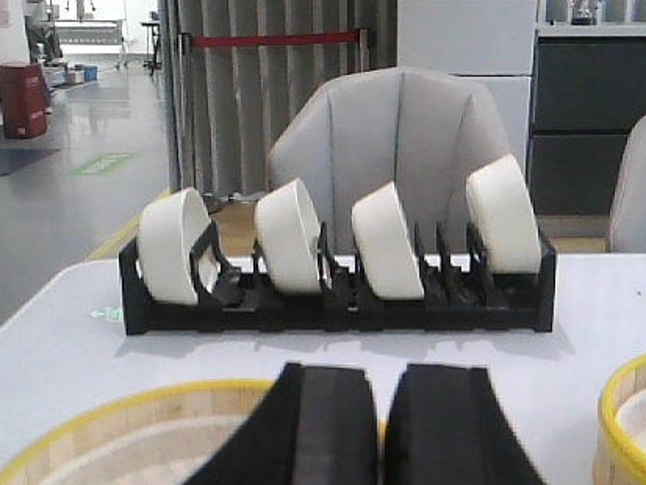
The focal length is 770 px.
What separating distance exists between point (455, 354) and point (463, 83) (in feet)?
3.168

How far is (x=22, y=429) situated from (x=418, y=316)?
342mm

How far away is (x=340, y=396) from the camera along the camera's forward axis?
4.16 inches

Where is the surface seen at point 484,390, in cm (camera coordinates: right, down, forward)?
(2.3, 2.1, 10.7)

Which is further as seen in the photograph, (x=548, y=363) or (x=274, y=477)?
(x=548, y=363)

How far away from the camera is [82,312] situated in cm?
79.3

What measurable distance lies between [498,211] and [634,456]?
328 mm

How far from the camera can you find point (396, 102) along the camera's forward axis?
1573 millimetres

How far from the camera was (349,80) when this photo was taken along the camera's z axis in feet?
5.239

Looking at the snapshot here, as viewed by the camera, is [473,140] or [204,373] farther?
[473,140]

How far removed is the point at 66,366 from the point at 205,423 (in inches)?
8.95

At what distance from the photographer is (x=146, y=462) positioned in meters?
0.481

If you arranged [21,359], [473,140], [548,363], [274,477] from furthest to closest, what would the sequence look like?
1. [473,140]
2. [21,359]
3. [548,363]
4. [274,477]

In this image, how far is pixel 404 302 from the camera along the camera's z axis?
0.728 metres

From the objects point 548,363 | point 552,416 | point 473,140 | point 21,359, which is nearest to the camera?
point 552,416

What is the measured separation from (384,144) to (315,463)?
59.31 inches

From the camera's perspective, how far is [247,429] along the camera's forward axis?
0.095 meters

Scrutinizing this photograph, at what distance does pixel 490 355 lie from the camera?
670mm

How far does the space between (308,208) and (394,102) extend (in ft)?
2.732

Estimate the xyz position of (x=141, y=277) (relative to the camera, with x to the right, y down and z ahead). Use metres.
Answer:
(-0.167, 0.033, 0.727)

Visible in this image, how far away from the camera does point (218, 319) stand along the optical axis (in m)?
0.729

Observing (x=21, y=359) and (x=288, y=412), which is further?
(x=21, y=359)

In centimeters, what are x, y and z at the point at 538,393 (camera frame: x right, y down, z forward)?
(17.3, 12.1, 60.3)
